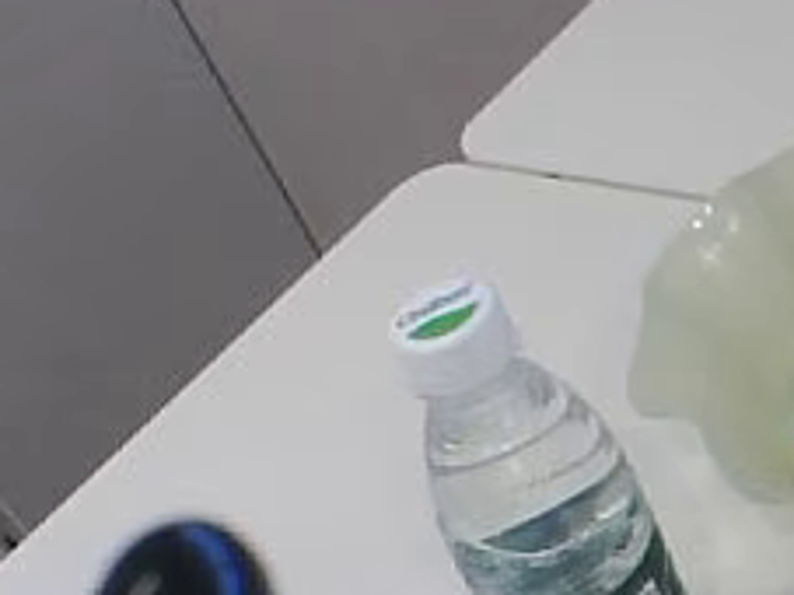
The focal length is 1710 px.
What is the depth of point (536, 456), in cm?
49.0
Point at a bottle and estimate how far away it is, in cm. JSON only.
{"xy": [554, 537], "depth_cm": 49.7}
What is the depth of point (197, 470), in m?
0.808
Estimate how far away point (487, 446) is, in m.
0.488
